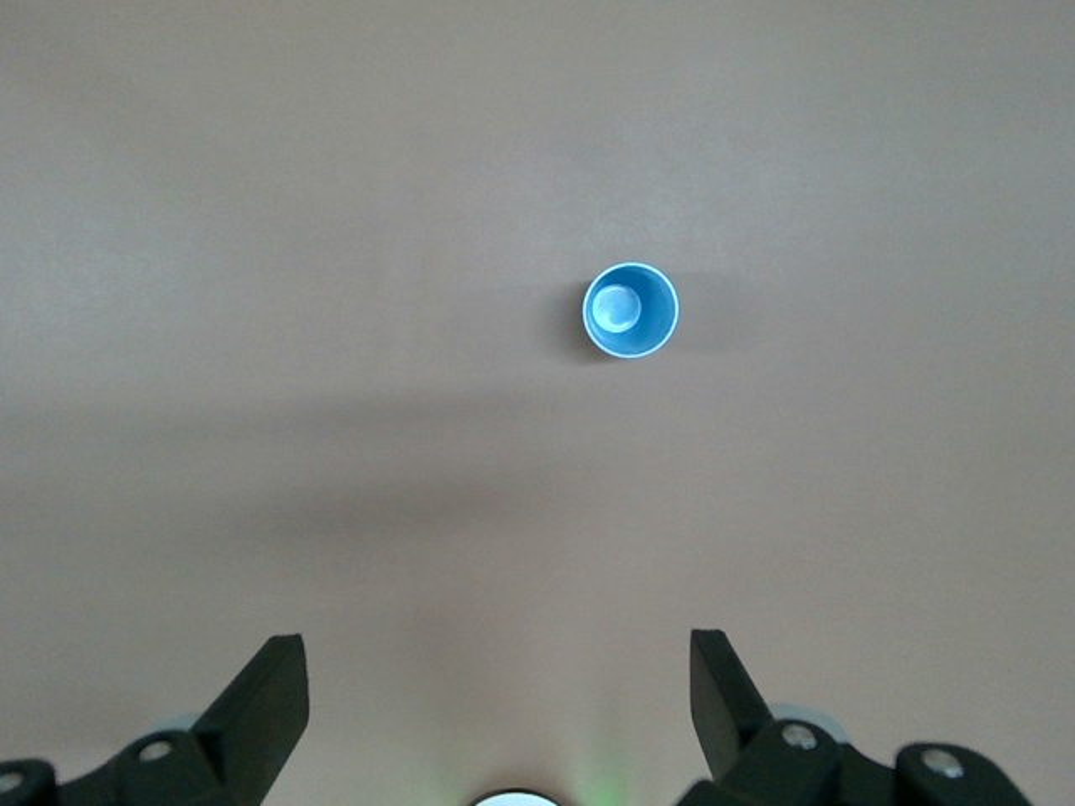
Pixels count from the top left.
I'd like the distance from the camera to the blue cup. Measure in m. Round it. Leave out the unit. 0.62
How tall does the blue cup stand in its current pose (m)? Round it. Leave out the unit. 0.06
